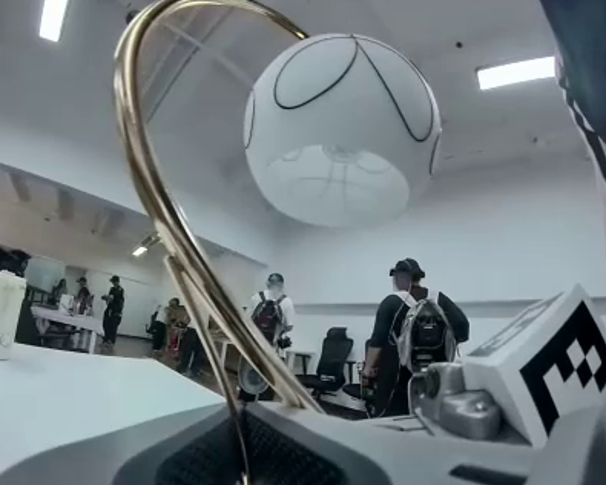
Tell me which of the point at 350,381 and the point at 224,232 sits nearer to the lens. point at 350,381
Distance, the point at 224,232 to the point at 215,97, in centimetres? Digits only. 185
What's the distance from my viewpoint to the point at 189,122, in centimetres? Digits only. 276
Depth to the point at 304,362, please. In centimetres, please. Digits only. 295
